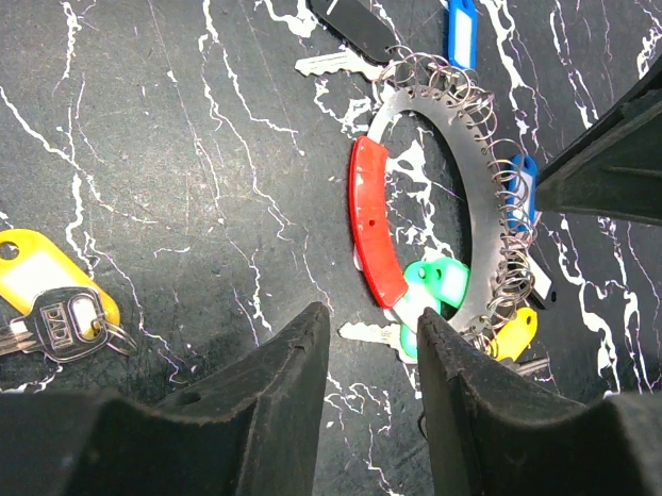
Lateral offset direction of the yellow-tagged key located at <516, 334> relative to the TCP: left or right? right
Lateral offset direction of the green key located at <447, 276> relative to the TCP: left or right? right
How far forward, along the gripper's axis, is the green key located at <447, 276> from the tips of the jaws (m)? 0.063 m
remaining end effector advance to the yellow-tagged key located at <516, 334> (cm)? 5.3 cm
